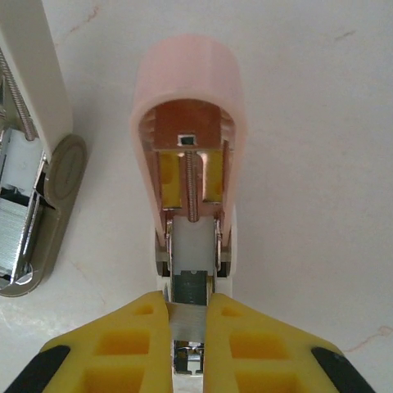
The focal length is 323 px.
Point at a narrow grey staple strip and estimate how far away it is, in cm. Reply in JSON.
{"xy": [187, 322], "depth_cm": 8.9}
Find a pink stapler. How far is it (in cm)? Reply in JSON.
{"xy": [187, 107], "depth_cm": 6.3}
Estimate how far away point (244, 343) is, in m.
0.071
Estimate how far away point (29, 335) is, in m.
0.128
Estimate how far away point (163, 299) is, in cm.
8.6
